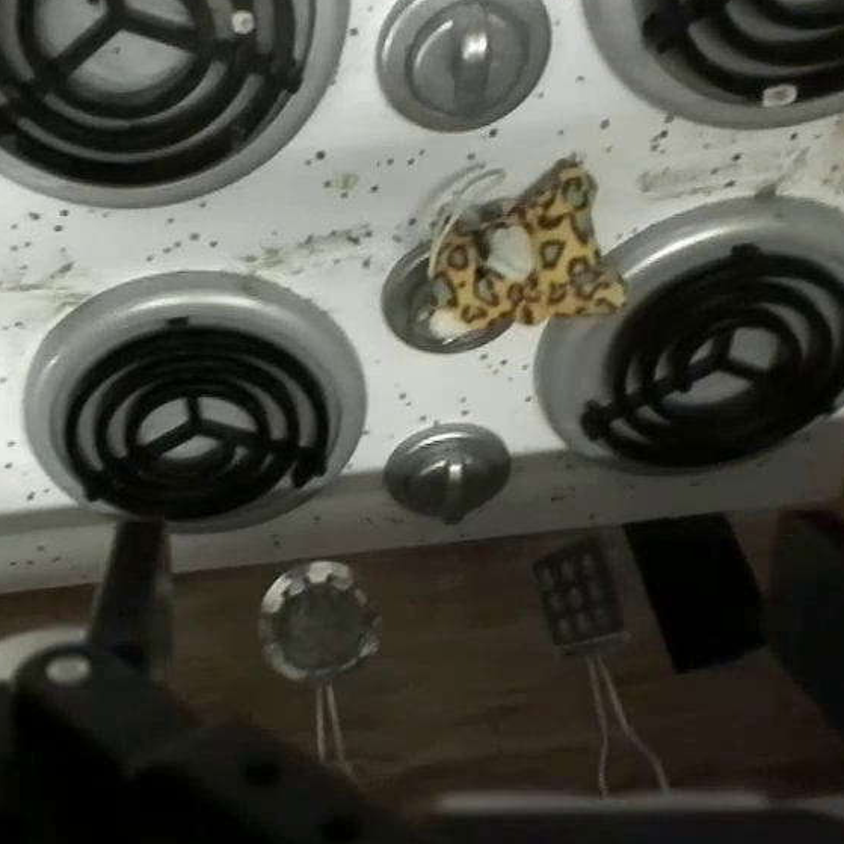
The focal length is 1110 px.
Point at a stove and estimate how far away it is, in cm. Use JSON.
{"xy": [367, 216], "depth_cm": 38.7}
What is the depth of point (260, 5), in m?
0.327
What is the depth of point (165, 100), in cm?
34.3
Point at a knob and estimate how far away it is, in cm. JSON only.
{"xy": [408, 293], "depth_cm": 40.8}
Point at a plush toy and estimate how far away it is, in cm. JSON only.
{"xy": [539, 257], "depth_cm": 38.7}
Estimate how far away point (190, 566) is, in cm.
49.9
